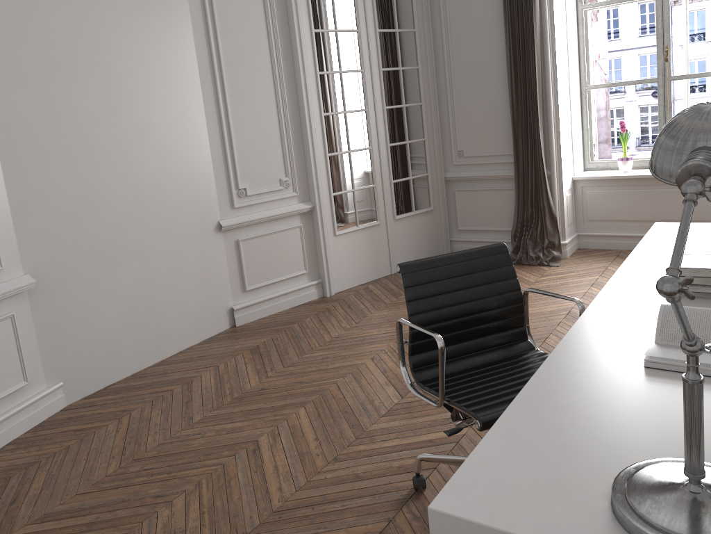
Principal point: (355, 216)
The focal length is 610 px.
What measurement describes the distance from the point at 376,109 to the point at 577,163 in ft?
6.56

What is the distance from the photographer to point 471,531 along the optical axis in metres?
1.11

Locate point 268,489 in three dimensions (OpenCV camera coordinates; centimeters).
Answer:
(-36, 113, 255)

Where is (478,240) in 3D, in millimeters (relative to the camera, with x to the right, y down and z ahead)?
(1201, 225, 5981)

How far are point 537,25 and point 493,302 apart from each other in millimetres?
3584

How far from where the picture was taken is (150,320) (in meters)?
4.05

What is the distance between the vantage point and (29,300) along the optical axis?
3.40 m

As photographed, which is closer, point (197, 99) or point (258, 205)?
point (197, 99)

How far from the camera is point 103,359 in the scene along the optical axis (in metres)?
3.77

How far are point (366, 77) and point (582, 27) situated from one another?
214 cm

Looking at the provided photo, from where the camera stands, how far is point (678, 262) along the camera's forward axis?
2.96ft

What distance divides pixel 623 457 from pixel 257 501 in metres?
1.68

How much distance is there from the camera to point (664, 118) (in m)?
5.49

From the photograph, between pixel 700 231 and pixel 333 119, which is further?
pixel 333 119

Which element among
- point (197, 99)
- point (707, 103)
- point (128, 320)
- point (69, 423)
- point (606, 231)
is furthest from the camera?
point (606, 231)

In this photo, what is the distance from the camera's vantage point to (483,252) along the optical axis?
2.40 metres

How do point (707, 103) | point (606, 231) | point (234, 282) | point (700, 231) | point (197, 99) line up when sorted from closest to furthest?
point (707, 103) < point (700, 231) < point (197, 99) < point (234, 282) < point (606, 231)

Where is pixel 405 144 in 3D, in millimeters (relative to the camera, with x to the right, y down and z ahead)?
(465, -665, 5669)

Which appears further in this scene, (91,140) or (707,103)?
(91,140)

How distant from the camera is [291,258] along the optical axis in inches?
196

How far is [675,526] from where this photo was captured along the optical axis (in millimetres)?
999

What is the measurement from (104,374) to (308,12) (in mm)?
3053

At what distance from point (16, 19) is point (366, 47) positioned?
2781 mm
